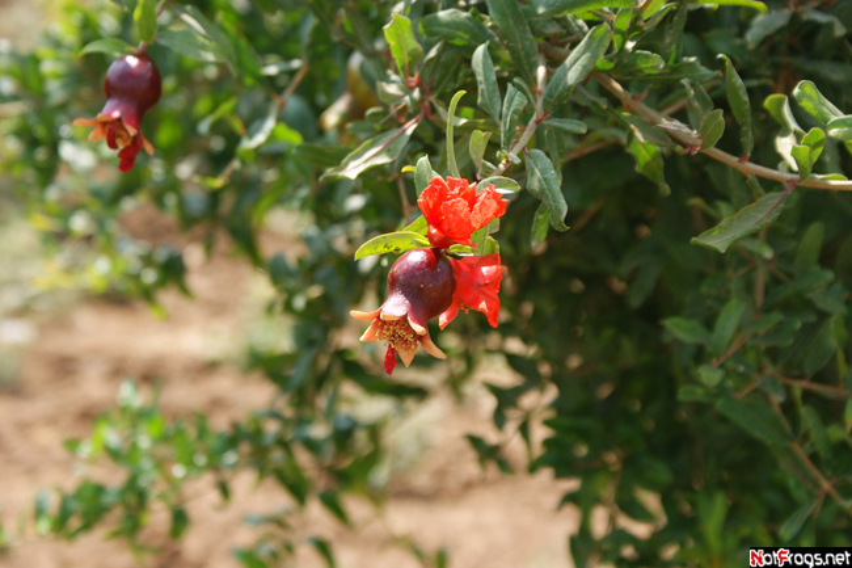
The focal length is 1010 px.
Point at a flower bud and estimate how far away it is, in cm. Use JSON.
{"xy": [126, 106], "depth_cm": 55.9}
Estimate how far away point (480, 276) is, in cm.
46.2
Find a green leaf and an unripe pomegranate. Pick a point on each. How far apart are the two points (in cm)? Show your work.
Green leaf: pixel (739, 105), depth ≈ 53.8 cm
Unripe pomegranate: pixel (412, 304), depth ≈ 44.8 cm
Gap in the image plane ≈ 20.2 cm
Depth gap = 53.8 - 44.8 = 9.0 cm
Distance = √(gap in the image plane² + depth gap²) = √(20.2² + 9.0²) = 22.1 cm
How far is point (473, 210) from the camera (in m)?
0.43
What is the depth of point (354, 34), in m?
0.64
